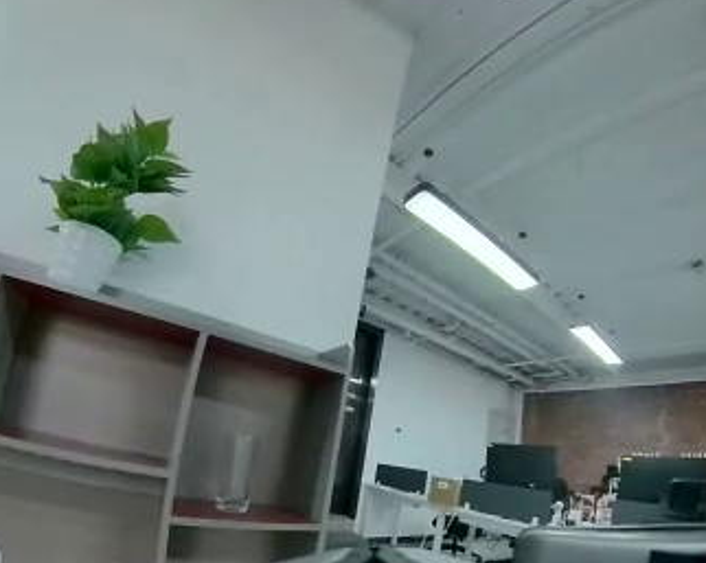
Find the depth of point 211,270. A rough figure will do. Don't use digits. six hundred thirty-one millimetres
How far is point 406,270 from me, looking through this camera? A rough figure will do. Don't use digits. two thousand nine hundred thirty-four millimetres
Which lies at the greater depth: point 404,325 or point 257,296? point 404,325
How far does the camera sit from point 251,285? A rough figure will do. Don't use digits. six hundred sixty-three millimetres
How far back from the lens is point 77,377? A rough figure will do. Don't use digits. four hundred forty-seven millimetres
